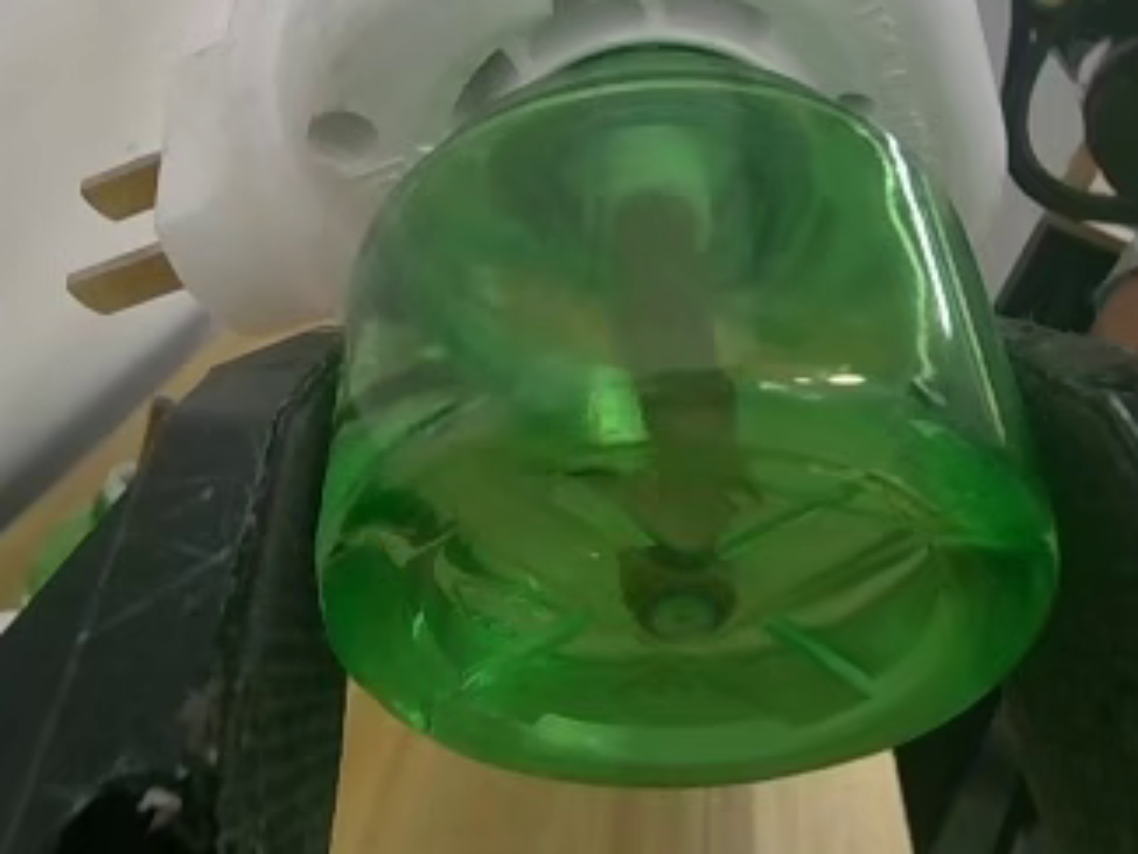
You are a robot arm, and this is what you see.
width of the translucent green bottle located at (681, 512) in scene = 3.8 cm.
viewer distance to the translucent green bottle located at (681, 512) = 7.3 cm.
